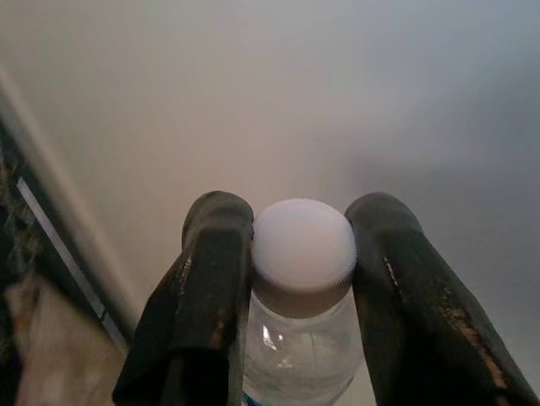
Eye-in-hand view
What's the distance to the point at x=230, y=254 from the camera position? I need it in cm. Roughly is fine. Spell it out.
seven centimetres
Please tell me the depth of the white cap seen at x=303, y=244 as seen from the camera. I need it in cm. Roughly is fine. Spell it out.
nine centimetres
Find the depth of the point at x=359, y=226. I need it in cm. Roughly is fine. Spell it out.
eight centimetres
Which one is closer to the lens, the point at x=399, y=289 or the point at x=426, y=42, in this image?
the point at x=399, y=289
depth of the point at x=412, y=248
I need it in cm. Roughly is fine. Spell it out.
seven centimetres
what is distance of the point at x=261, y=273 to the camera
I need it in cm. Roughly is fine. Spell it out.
eight centimetres
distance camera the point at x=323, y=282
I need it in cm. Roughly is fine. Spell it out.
eight centimetres
